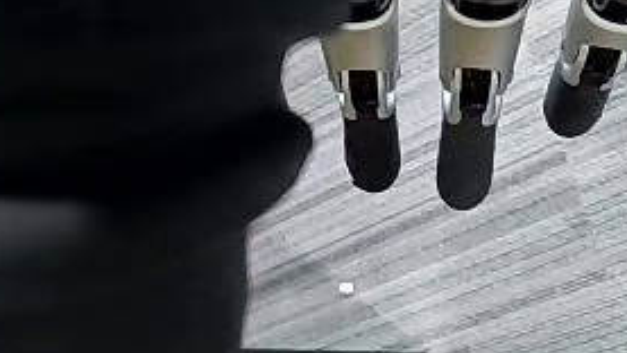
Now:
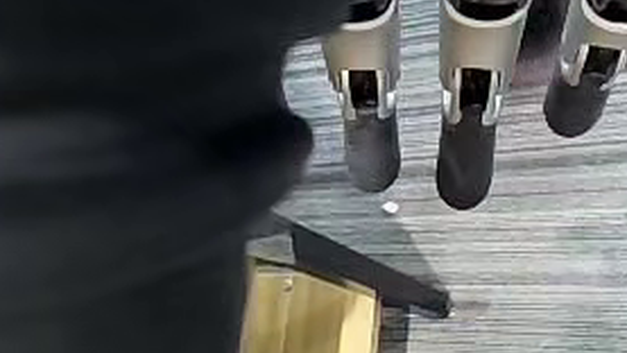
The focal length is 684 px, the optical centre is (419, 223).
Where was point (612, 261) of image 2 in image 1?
[568, 266]
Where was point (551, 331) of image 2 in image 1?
out of view
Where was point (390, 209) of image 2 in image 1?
[347, 289]
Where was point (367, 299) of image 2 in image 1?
out of view
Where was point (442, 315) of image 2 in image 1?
out of view
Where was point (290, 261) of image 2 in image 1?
out of view
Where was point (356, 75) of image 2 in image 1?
on the gripper
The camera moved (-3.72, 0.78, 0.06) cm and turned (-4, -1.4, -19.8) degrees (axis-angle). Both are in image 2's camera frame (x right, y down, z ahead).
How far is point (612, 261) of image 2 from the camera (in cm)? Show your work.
In image 1: (568, 266)
Lens distortion: small
Without the rotation = (568, 266) rotated by (4, 1.4, 19.8) degrees = (569, 270)
Parallax in x = 569 - 612 = -43 px
Pixels from centre = 569 - 419 = 150 px
Depth = (focal length * move right - pixels from centre * move ahead) / parallax = (684 * (-3.72) - 150 * 0.06) / (-43) = (-2544.48 - 9) / (-43) = -2553.48 / (-43) = 59.4 cm
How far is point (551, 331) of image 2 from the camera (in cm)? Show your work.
In image 1: out of view, so can't triangulate
Depth: about 60.9 cm
